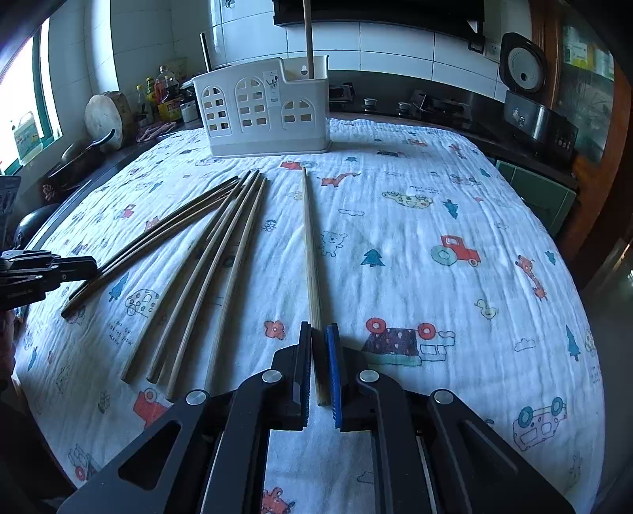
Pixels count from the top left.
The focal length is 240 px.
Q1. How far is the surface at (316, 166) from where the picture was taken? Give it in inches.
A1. 10.9 inches

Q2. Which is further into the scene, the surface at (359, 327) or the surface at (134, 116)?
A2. The surface at (134, 116)

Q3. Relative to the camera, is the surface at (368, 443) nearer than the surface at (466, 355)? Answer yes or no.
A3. Yes

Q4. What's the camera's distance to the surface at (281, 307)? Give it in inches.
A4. 5.7 inches

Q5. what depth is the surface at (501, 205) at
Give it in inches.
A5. 8.7 inches

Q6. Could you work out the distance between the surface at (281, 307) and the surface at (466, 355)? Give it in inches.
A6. 4.5 inches

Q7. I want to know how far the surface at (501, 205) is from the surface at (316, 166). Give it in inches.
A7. 9.2 inches

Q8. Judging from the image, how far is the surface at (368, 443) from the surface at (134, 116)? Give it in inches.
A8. 46.3 inches

